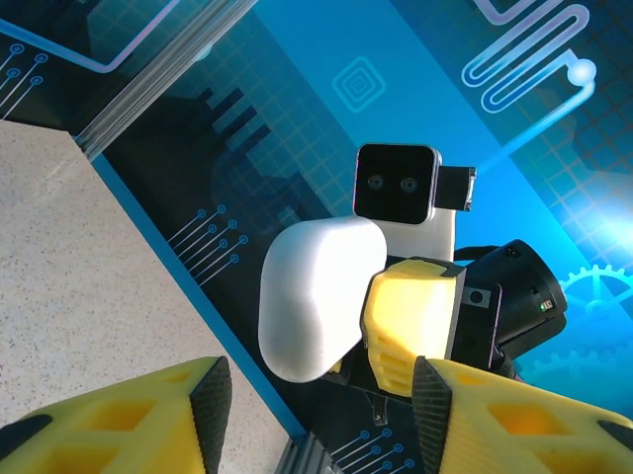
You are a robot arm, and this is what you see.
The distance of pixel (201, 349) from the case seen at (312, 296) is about 24 inches.
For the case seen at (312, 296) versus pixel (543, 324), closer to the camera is the case seen at (312, 296).
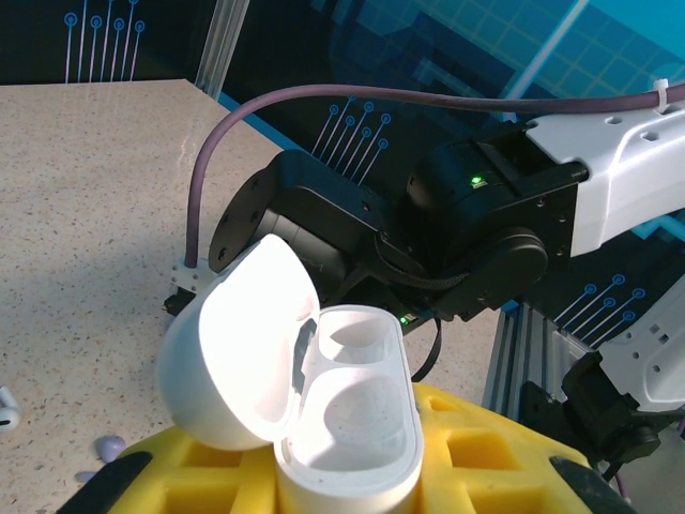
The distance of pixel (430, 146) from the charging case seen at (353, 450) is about 27 inches.
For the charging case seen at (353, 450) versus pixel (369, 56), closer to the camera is the charging case seen at (353, 450).
